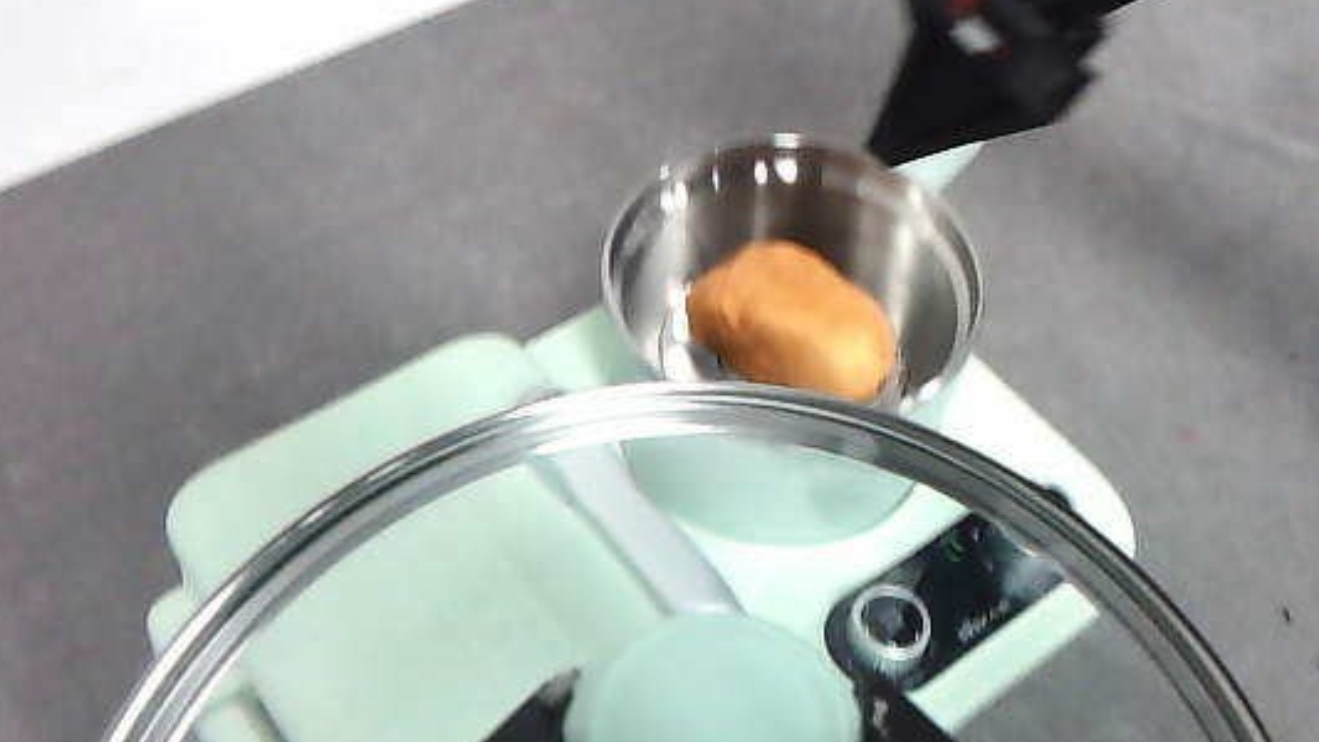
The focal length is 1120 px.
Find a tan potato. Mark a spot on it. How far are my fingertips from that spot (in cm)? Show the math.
Where the fingertips would meet: at (722, 713), depth: about 12.3 cm
Tan potato: at (780, 317), depth: about 45.4 cm
Ahead = object depth - fingertip depth = 45.4 - 12.3 = 33.1 cm
Right of the fingertips: about 2.6 cm
Down from the fingertips: about -8.1 cm
Distance = sqrt(ahead^2 + right^2 + down^2) = sqrt(33.1^2 + 2.6^2 + (-8.1)^2) = 34.2 cm
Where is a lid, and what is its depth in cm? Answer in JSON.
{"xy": [501, 560], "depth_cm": 43.8}
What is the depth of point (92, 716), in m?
0.485
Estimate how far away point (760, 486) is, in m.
0.454
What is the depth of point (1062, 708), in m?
0.510
